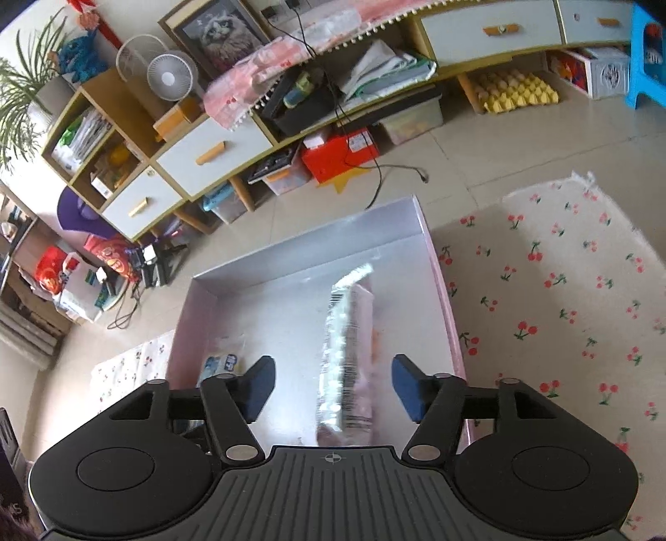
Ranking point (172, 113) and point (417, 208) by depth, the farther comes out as point (172, 113).
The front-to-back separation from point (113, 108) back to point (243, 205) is 41.2 cm.
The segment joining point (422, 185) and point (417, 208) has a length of 60.0 cm.
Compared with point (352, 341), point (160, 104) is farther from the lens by 59.5 cm.
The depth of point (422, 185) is 77.5 cm.
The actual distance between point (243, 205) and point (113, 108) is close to 62.5 cm.
